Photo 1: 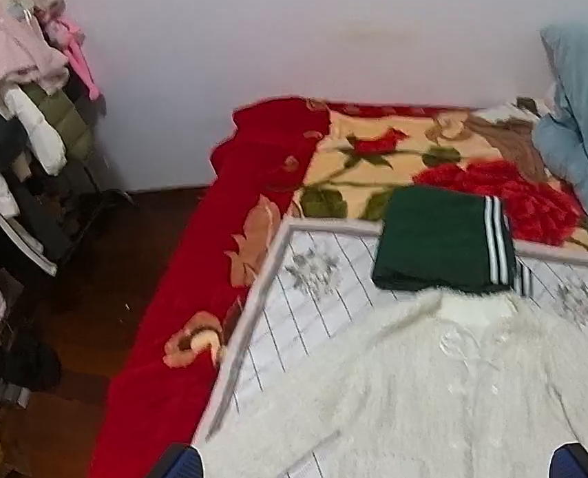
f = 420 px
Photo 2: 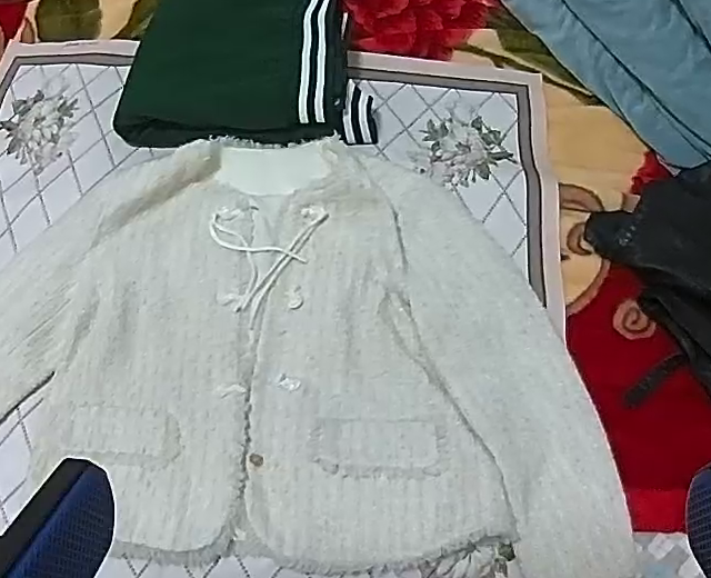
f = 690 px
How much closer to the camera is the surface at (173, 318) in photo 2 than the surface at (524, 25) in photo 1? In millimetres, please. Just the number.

338

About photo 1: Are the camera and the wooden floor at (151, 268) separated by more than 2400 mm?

no

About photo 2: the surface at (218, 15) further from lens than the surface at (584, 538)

yes

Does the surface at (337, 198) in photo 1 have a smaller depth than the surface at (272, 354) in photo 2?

no

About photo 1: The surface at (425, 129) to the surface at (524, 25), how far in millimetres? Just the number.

490

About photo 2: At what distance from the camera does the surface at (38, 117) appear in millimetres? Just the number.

875

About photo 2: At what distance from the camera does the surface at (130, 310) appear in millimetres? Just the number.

744

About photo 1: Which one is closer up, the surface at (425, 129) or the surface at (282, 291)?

surface at (282, 291)

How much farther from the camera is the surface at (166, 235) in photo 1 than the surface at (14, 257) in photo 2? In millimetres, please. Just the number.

1092

